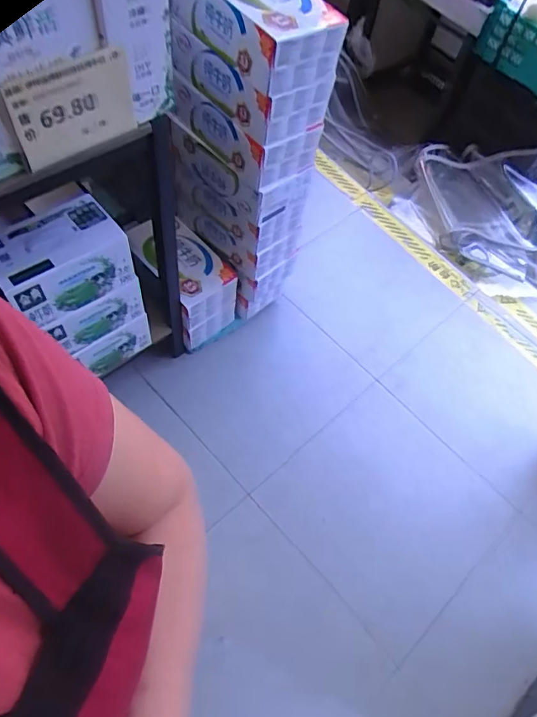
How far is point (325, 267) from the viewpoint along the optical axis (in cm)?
204.0

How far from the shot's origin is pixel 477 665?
51.43 inches

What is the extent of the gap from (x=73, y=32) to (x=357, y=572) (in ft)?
4.71

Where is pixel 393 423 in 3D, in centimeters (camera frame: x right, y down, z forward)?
(43.7, 22.7, 172.1)

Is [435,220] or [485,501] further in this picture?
[435,220]

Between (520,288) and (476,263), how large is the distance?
0.23m

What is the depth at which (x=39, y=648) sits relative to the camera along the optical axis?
0.22 metres

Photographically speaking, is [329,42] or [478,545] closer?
[329,42]

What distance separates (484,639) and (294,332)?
1.16 meters

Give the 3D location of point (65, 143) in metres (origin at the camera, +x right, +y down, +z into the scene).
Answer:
(-0.368, -0.391, 0.921)

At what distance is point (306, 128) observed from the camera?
127.1 centimetres

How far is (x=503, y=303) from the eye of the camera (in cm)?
215.1

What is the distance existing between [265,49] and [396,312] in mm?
1141

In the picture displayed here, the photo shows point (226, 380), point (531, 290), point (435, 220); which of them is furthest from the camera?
point (435, 220)

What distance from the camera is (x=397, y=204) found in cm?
245.4

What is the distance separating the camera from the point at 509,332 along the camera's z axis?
1968mm

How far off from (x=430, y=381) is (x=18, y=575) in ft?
5.69

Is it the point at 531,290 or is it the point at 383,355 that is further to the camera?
the point at 531,290

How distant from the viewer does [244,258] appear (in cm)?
161.5

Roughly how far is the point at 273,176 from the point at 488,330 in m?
1.12

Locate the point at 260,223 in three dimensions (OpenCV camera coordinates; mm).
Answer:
(-22, -382, 1426)

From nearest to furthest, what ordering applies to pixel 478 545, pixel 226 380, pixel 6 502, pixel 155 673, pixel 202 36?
pixel 6 502 < pixel 155 673 < pixel 202 36 < pixel 478 545 < pixel 226 380

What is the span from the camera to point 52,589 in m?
0.23
